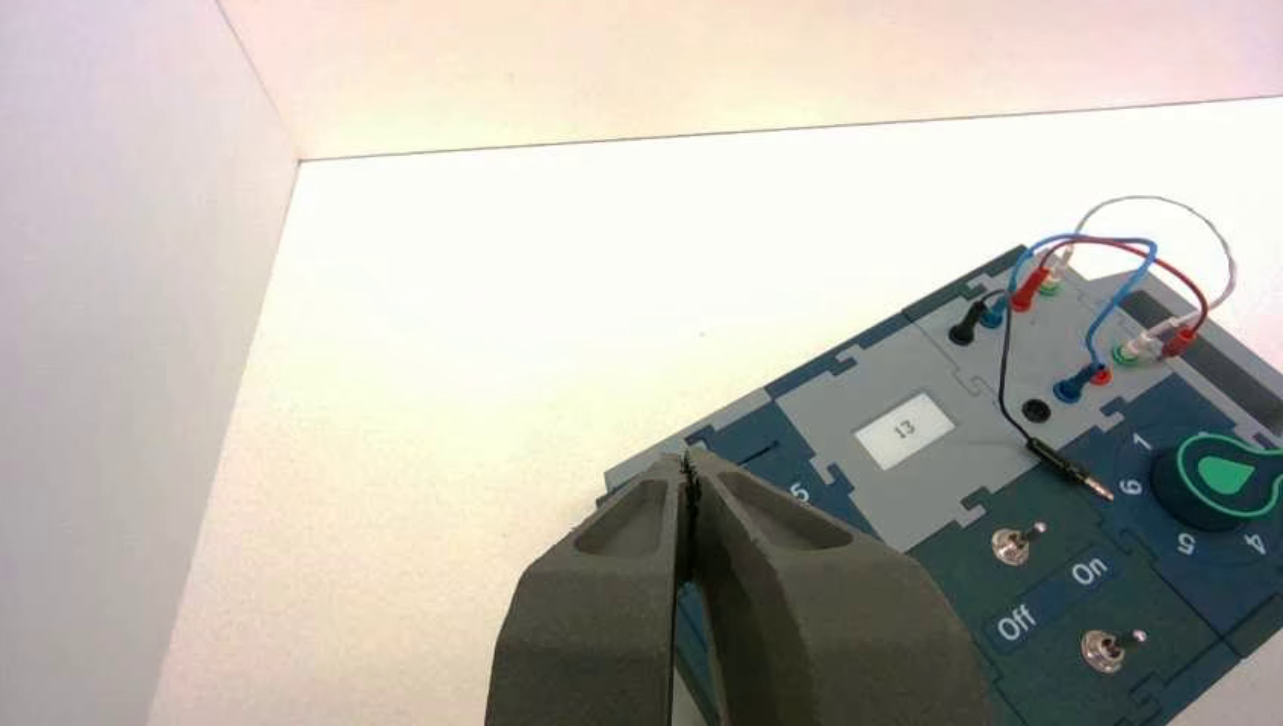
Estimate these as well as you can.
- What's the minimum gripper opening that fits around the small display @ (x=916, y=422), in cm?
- About 2.5 centimeters
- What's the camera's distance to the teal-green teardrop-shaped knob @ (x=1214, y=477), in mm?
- About 304 millimeters
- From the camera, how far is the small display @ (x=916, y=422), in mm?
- About 348 millimeters
